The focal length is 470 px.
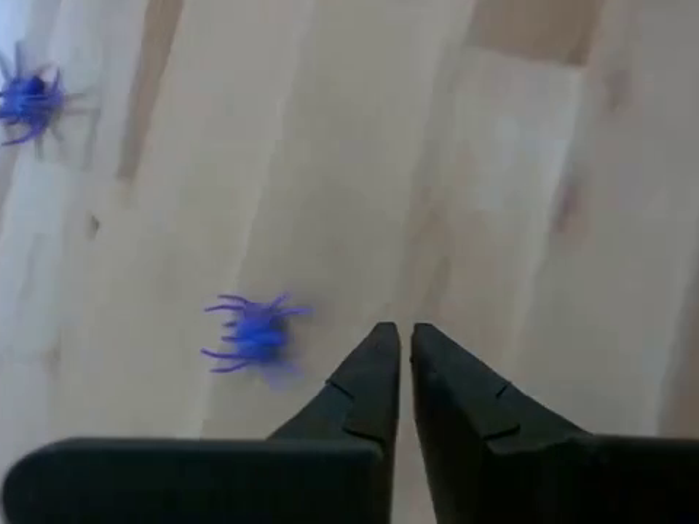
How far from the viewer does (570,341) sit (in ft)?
0.462

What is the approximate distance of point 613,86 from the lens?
5.65 inches

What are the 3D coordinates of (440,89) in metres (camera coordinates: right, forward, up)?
(0.029, 0.150, 0.055)

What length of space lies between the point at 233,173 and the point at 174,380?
0.070 meters

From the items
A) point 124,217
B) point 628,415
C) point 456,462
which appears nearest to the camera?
point 456,462

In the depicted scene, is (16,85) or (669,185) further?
(16,85)

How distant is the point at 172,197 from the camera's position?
0.158 m

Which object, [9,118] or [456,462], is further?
[9,118]

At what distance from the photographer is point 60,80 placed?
6.48 inches

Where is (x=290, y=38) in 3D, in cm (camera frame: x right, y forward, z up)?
(-1.9, 15.6, 7.4)

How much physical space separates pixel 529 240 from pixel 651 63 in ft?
0.221

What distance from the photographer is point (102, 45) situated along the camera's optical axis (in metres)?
0.164

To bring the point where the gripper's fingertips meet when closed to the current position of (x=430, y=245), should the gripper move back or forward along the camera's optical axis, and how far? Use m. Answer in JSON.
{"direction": "forward", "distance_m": 0.038}

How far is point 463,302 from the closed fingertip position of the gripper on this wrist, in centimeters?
4.3

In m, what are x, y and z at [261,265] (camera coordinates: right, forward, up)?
(-0.028, 0.153, -0.001)

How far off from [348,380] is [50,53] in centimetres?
16.5

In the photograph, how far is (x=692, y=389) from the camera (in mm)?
136

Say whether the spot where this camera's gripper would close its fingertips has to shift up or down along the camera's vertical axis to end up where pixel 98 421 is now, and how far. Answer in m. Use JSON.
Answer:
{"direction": "down", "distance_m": 0.033}

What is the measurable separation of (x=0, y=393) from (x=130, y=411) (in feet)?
0.152

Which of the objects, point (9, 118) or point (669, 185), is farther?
point (9, 118)

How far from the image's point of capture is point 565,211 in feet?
0.470

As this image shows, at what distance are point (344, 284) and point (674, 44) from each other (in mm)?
127

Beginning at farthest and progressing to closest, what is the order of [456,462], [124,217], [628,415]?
1. [124,217]
2. [628,415]
3. [456,462]

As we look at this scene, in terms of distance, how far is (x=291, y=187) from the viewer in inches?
6.05

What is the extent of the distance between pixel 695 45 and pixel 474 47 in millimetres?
68

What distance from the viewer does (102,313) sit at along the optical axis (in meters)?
0.158

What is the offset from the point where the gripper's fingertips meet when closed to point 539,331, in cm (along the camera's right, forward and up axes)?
(4.4, 3.3, -0.1)
